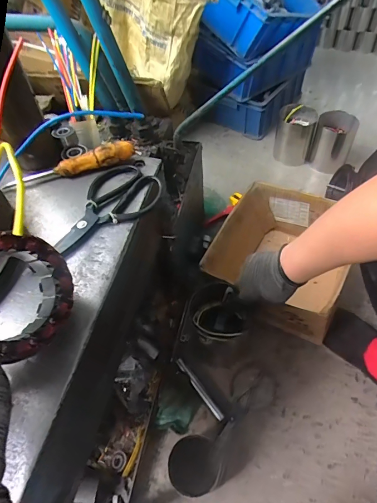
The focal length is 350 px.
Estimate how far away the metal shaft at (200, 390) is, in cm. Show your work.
Endpoints: (177, 359), (223, 422)
Real span ≈ 16.4 cm
Span in pixels = √((223 − 177)² + (422 − 359)²) = 78 px
Distance = focal length × real span ÷ span in pixels = 350 × 16.4 ÷ 78 = 73.6 cm
